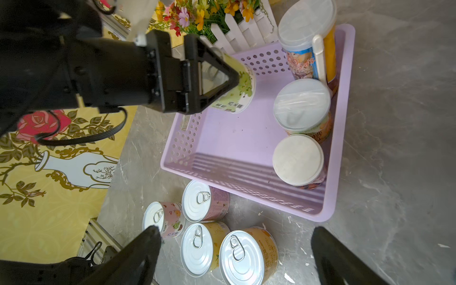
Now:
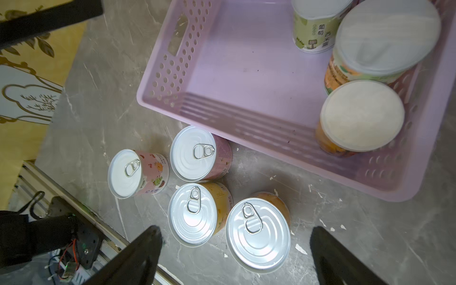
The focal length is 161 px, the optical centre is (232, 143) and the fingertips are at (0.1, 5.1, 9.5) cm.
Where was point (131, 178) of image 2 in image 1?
[157, 223]
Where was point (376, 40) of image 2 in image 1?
[295, 109]
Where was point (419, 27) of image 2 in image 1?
[315, 99]
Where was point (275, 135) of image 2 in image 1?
[257, 178]
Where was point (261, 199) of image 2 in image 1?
[242, 231]
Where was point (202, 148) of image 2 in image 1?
[202, 195]
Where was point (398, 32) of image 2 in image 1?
[305, 103]
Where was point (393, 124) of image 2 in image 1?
[316, 162]
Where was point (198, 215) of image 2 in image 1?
[200, 249]
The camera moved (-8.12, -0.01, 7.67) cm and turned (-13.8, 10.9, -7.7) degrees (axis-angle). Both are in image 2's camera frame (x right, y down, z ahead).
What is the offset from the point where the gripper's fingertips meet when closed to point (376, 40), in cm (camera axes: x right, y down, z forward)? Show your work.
In image 1: (295, 109)
Lens distortion: small
With the camera's turn undone = (295, 109) rotated by (13.8, -10.9, 7.7) degrees = (272, 76)
Disparity in x = 272 - 376 = -104 px
Pixels from centre = 272 - 232 = 40 px
Depth = (focal length · move right - pixels from centre · move ahead) / disparity = (161 · (-8.12) - 40 · 7.67) / (-104) = (-1307.32 - 306.8) / (-104) = -1614.12 / (-104) = 15.5 cm
Right of the camera ≈ 13.9 cm
Down from the camera ≈ -9.3 cm
From the fingertips = (right, down, depth) - fingertips = (13.9, -9.3, 15.5) - (0.1, 5.1, 9.5) = (13.8, -14.4, 6.0) cm
Between the fingers? no
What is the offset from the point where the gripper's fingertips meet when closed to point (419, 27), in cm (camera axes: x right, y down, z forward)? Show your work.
In image 1: (315, 99)
Lens distortion: small
With the camera's turn undone = (315, 99) rotated by (13.8, -10.9, 7.7) degrees = (292, 69)
Disparity in x = 292 - 419 = -127 px
Pixels from centre = 292 - 232 = 60 px
Depth = (focal length · move right - pixels from centre · move ahead) / disparity = (161 · (-8.12) - 60 · 7.67) / (-127) = (-1307.32 - 460.2) / (-127) = -1767.52 / (-127) = 13.9 cm
Right of the camera ≈ 16.2 cm
Down from the camera ≈ -9.4 cm
From the fingertips = (right, down, depth) - fingertips = (16.2, -9.4, 13.9) - (0.1, 5.1, 9.5) = (16.1, -14.5, 4.4) cm
Between the fingers? no
